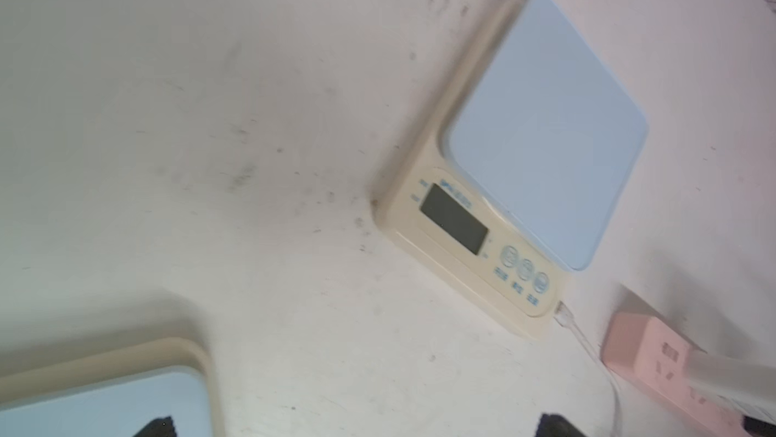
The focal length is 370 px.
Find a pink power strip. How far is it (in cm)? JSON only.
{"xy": [645, 349], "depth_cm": 26.0}
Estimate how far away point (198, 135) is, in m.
0.19
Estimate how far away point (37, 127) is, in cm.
16.8
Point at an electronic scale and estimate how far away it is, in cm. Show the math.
Position in the image: (498, 203)
Endpoints: (454, 286), (589, 48)
Apparent size = √((589 - 454)² + (286 - 48)²) = 274 px
Physical size ≈ 17.2 cm
Depth = focal length · physical size / apparent size = 370 · 17.2 / 274 = 23.2 cm
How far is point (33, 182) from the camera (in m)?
0.17
